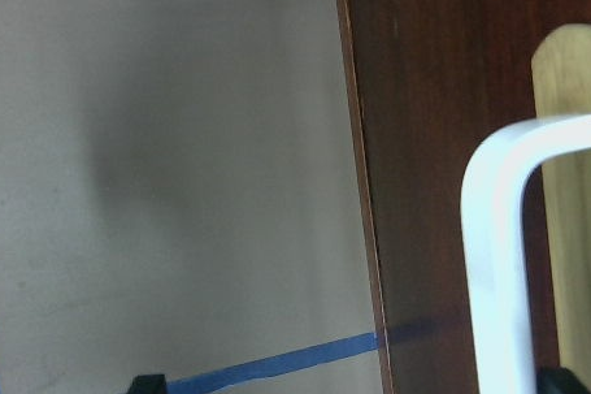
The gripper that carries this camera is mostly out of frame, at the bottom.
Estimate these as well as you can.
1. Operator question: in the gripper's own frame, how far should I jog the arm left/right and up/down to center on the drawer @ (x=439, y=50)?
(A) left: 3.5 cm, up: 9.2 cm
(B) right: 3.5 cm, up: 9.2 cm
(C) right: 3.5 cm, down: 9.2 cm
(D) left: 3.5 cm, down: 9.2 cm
B
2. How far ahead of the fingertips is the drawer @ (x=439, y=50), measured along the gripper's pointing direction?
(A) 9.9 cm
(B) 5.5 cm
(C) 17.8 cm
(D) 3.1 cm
B
